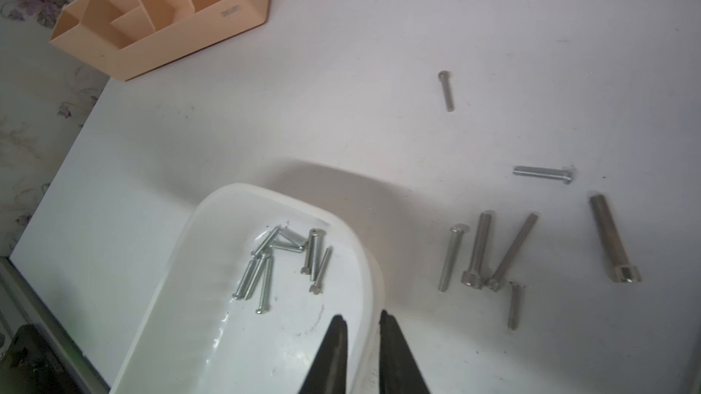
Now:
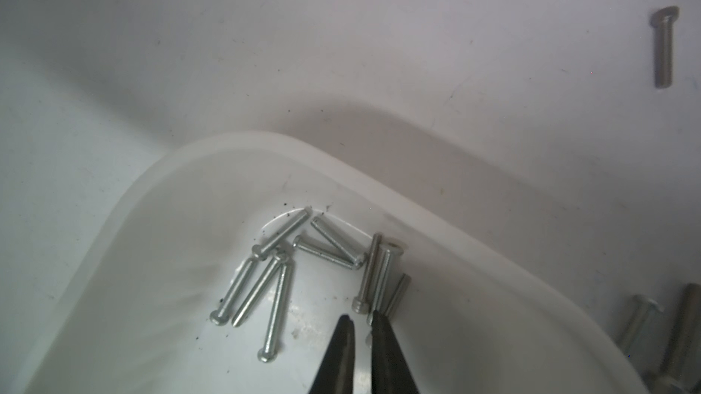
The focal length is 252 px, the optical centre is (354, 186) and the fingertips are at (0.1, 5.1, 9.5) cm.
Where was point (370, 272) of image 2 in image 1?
[309, 250]
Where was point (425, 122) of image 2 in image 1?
[333, 163]
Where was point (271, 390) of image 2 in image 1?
[265, 332]
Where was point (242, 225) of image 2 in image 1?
[245, 241]
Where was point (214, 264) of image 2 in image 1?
[232, 265]
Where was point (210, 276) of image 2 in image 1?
[230, 272]
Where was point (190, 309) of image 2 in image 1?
[221, 293]
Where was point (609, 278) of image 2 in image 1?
[438, 222]
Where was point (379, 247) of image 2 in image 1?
[312, 235]
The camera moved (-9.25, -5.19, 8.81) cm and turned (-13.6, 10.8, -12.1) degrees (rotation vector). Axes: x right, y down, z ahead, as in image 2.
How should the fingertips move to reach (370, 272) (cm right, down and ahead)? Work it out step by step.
Match in image 1: (309, 250)
Lens distortion: small
Without the rotation = (309, 250) rotated by (13.6, -10.8, 12.1) degrees = (253, 175)
Shift in x = 253 − 370 = -117 px
Pixels from centre = 253 − 354 = -101 px
Depth = (focal length × move right − pixels from centre × move ahead) ÷ shift = (252 × (-9.25) − (-101) × 8.81) ÷ (-117) = (-2331 − (-889.81)) ÷ (-117) = -1441.19 ÷ (-117) = 12.3 cm
Right of the camera ≈ 0.8 cm
Down from the camera ≈ 3.9 cm
Offset = (right, down, depth) − fingertips = (0.8, 3.9, 12.3) − (0.1, 5.1, 9.5) = (0.7, -1.2, 2.8) cm
Between the fingers? no
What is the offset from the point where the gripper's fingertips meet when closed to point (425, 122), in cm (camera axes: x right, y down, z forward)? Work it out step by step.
Match in image 1: (333, 163)
Lens distortion: small
Without the rotation = (333, 163) rotated by (13.6, -10.8, 12.1) degrees = (294, 89)
Shift in x = 294 − 425 = -131 px
Pixels from centre = 294 − 354 = -60 px
Depth = (focal length × move right − pixels from centre × move ahead) ÷ shift = (252 × (-9.25) − (-60) × 8.81) ÷ (-131) = (-2331 − (-528.6)) ÷ (-131) = -1802.4 ÷ (-131) = 13.8 cm
Right of the camera ≈ 3.9 cm
Down from the camera ≈ -3.2 cm
Offset = (right, down, depth) − fingertips = (3.9, -3.2, 13.8) − (0.1, 5.1, 9.5) = (3.8, -8.3, 4.3) cm
Between the fingers? no
